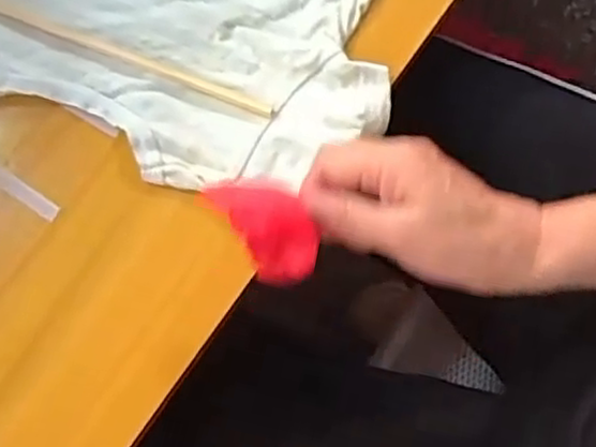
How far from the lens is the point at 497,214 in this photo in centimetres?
36.0

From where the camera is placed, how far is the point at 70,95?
0.462 meters

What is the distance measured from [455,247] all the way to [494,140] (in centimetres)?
22.2

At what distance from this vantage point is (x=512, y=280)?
36.8 centimetres

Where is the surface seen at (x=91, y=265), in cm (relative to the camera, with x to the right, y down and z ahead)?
(-11.4, 2.4, 43.3)

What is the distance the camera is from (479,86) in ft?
1.799

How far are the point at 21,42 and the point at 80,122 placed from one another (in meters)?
0.064

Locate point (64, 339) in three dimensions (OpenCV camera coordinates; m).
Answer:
(-0.126, 0.063, 0.424)

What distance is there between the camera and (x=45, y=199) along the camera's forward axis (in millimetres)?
448

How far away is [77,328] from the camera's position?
0.425 metres

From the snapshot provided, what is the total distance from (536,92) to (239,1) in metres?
0.219

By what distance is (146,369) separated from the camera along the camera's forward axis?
1.359ft

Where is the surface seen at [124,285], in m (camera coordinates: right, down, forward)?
(-0.095, 0.035, 0.428)

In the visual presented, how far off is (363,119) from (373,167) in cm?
6.9

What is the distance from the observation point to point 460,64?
547mm

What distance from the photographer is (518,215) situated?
36.5cm
